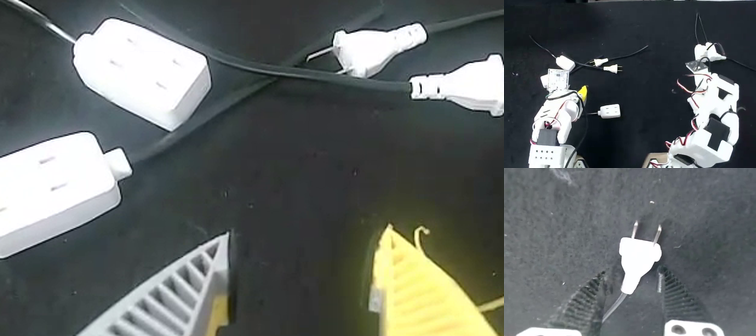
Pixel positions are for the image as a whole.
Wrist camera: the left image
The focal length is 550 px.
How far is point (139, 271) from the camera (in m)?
0.199
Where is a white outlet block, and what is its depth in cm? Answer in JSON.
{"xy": [142, 69], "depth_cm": 21.5}
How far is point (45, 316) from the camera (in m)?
0.191
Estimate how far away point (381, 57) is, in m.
0.231
